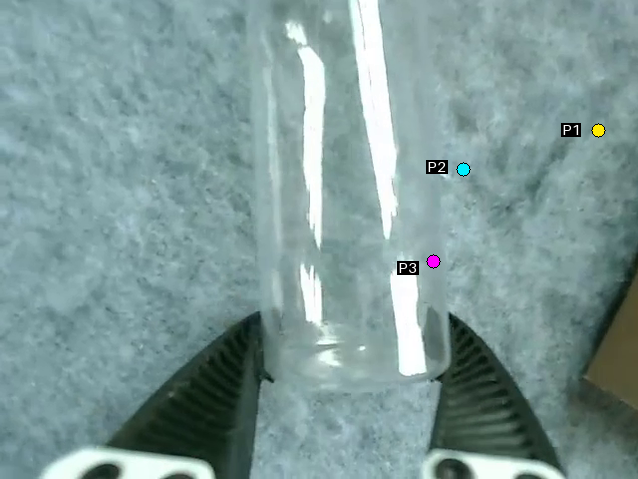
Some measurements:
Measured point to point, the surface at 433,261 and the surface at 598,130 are 6.9 centimetres apart.
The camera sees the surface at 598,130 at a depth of 14.1 centimetres.
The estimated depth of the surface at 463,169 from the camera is 13.4 centimetres.
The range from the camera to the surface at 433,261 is 12.5 centimetres.
